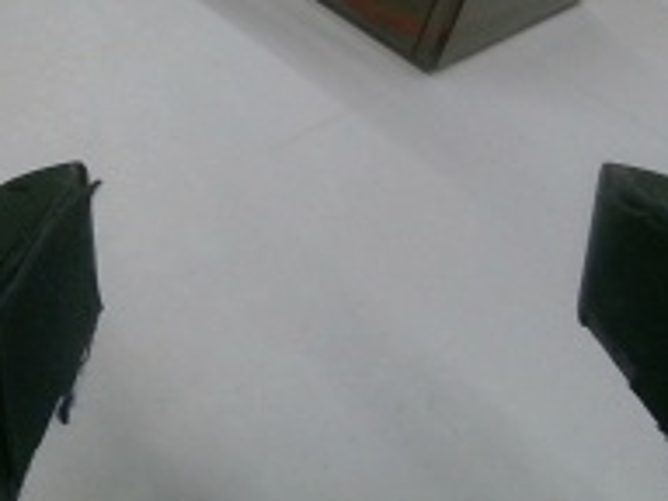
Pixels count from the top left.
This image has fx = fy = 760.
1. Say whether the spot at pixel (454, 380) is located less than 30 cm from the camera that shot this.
yes
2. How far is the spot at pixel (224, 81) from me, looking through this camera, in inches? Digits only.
9.0
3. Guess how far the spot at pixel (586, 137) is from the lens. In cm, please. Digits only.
26.5
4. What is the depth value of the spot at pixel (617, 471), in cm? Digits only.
17.0
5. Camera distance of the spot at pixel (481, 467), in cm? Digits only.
16.0
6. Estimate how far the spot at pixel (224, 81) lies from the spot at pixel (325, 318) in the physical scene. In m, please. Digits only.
0.092
